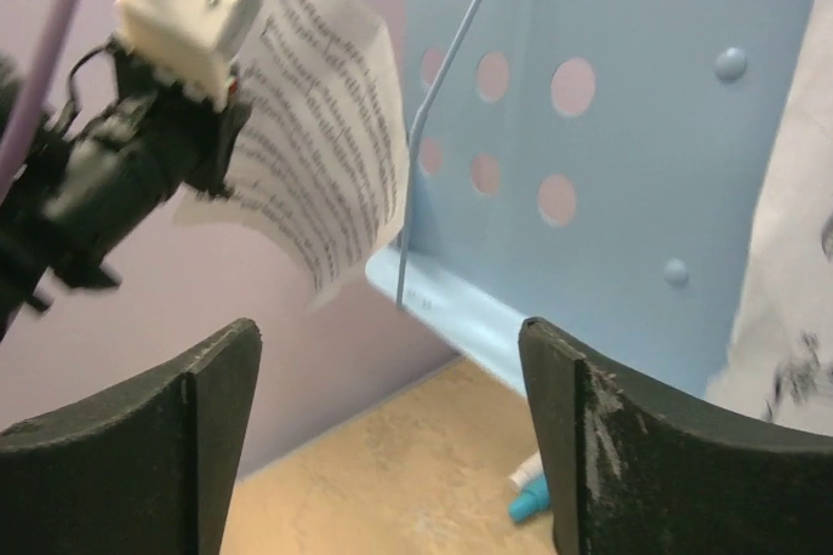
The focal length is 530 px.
side shift to align with the printed sheet-music page seen at column 808, row 378: 10.1 cm to the right
